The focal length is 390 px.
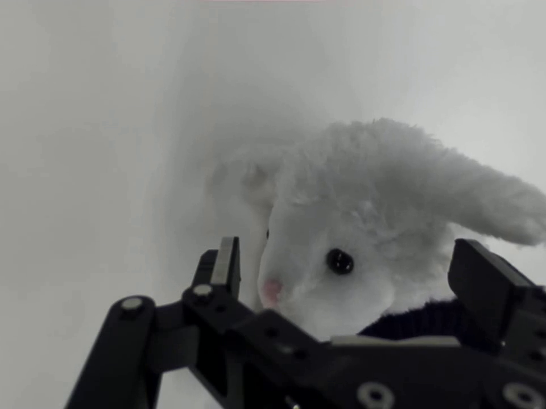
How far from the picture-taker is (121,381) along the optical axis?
80 millimetres

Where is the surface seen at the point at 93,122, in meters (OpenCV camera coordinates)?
(-0.109, -0.050, 0.235)

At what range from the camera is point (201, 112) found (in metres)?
0.243

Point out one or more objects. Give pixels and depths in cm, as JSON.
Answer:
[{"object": "pink nose", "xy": [271, 290], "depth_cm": 17.7}, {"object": "black eye", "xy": [340, 262], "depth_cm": 16.9}, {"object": "long ear", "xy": [505, 202], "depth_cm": 12.6}]

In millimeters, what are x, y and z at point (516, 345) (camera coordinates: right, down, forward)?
(56, 32, 90)

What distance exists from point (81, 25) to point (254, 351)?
22.3cm

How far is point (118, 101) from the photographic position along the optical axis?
0.773 ft

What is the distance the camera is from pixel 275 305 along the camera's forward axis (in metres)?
0.175

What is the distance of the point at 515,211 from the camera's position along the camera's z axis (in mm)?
124

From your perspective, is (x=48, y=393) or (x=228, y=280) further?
(x=48, y=393)

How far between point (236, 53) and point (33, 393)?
26.2 cm

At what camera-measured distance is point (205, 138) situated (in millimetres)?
246

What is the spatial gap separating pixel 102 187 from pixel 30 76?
75 millimetres

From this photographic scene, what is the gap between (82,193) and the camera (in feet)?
0.794

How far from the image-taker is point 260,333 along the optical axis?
0.091m

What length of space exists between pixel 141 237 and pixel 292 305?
0.413ft

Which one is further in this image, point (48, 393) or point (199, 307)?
point (48, 393)

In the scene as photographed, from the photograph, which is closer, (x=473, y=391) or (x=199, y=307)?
(x=473, y=391)
